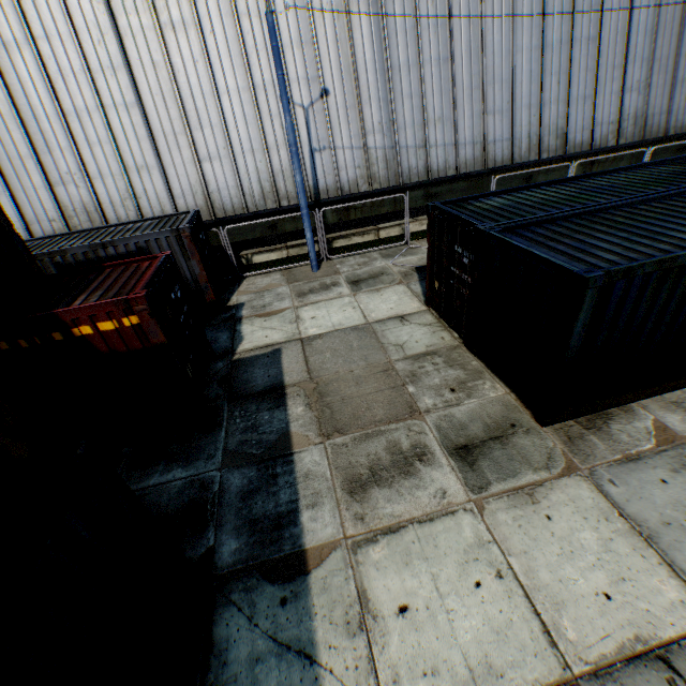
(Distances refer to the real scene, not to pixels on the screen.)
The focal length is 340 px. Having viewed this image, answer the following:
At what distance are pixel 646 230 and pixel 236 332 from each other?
9986 mm

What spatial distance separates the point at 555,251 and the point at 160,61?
621 inches

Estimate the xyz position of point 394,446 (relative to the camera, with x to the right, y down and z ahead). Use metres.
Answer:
(0.98, 1.94, 6.44)

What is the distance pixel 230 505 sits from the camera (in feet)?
19.2

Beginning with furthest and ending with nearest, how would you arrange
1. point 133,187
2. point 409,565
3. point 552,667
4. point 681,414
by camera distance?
point 133,187
point 681,414
point 409,565
point 552,667

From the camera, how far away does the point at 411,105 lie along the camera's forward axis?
49.7 feet

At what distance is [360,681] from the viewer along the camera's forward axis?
3871mm

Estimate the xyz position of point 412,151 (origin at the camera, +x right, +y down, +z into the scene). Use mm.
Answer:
(3179, -8799, 15773)

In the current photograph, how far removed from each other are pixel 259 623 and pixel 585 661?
380 cm

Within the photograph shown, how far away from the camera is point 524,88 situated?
51.7 feet

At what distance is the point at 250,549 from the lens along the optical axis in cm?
522

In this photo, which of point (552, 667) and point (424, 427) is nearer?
point (552, 667)

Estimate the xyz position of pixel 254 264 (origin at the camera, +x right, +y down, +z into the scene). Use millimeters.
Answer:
(-4169, -3714, 16172)

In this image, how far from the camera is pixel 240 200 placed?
49.7ft

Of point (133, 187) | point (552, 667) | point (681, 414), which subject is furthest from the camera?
point (133, 187)

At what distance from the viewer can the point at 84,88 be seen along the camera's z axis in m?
12.9

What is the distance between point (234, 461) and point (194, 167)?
13077 mm

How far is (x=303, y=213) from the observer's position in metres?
12.7

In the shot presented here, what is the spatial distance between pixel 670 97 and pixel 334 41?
55.8 ft

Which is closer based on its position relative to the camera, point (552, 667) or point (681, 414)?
point (552, 667)

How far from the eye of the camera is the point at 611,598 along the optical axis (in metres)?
4.19

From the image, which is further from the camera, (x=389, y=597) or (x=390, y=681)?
(x=389, y=597)

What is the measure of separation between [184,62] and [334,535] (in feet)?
55.7
